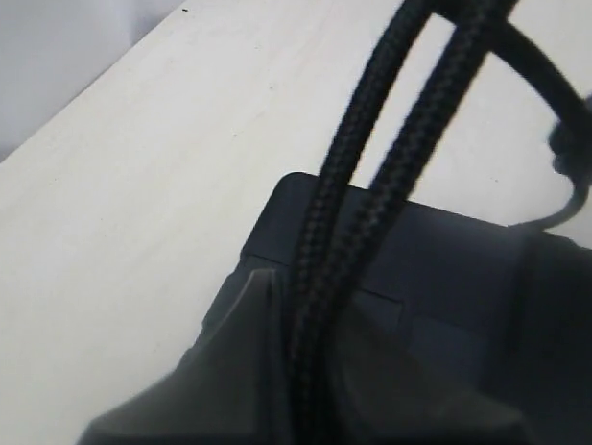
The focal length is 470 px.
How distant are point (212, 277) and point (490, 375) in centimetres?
17.3

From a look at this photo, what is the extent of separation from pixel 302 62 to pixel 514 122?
7.72 inches

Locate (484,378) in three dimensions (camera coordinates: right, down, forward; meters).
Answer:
(0.072, 0.060, 0.187)

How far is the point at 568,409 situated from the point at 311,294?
14.4cm

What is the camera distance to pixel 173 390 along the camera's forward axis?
2.66 inches

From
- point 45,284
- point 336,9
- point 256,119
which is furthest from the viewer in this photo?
point 336,9

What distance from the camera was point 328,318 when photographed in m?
0.08

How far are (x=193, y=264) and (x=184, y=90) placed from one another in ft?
0.64

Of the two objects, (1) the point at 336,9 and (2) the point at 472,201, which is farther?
(1) the point at 336,9

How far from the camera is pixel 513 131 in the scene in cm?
36.5

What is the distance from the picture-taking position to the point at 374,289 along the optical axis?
21.3 centimetres

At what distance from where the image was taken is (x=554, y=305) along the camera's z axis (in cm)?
20.3

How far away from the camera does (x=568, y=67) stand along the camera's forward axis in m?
0.41

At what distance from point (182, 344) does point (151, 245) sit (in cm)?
7.9

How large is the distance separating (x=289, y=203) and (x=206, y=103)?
0.684ft

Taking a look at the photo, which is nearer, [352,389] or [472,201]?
[352,389]

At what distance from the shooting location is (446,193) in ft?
1.09

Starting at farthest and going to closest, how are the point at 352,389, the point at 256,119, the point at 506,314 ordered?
1. the point at 256,119
2. the point at 506,314
3. the point at 352,389

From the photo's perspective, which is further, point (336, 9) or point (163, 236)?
point (336, 9)

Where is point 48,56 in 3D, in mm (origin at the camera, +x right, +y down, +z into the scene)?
(-210, -141, 397)

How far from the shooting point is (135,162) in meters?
0.37

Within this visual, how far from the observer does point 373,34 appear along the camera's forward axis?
47.2cm

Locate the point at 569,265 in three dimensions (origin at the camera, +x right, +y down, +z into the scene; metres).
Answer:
(0.121, 0.019, 0.214)
